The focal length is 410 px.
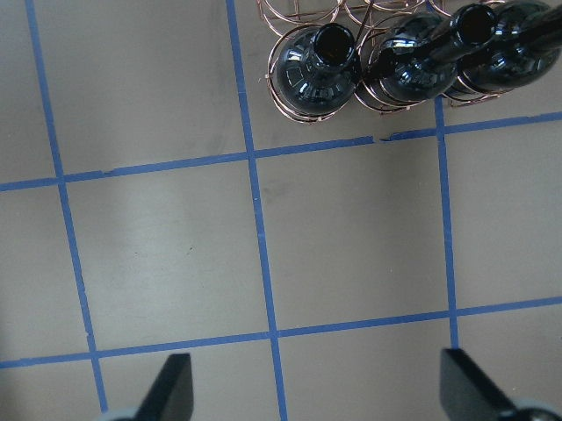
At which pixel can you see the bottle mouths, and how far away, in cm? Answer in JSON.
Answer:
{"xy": [328, 39], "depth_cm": 28.9}

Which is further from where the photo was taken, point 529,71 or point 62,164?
point 62,164

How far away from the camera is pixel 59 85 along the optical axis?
1.638 ft

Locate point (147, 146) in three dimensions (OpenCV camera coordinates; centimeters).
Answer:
(-17.3, -7.7, 50.9)

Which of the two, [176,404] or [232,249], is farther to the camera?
[232,249]

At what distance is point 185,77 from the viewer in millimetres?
497

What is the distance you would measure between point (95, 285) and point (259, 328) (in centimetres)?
22.4

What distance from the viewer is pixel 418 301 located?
53.5 centimetres

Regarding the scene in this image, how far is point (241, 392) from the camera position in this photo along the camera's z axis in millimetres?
555

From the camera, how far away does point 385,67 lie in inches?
13.87

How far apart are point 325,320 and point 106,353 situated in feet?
0.982

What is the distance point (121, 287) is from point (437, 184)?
43.1cm

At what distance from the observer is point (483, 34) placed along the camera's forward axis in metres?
0.252

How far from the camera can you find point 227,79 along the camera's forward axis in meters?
0.497

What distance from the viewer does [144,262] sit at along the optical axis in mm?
530

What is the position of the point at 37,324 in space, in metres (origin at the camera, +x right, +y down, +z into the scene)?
(-0.335, 0.156, 0.543)

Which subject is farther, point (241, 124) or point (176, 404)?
point (241, 124)

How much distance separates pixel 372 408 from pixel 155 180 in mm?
424
